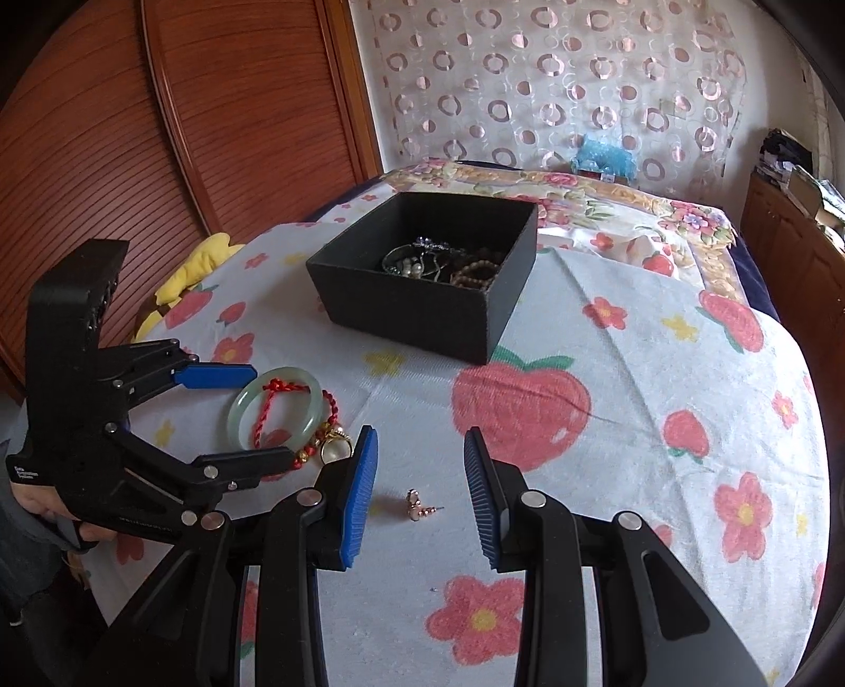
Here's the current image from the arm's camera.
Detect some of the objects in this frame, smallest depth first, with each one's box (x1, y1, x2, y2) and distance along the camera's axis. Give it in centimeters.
1. rose gold earring: [406, 489, 442, 522], 13.7 cm
2. black box: [306, 192, 538, 365], 17.2 cm
3. red braided bracelet: [252, 378, 345, 469], 17.2 cm
4. beaded bracelet: [450, 259, 500, 289], 20.8 cm
5. yellow plush toy: [134, 233, 243, 341], 52.6 cm
6. blue plastic bag: [571, 137, 637, 181], 136.8 cm

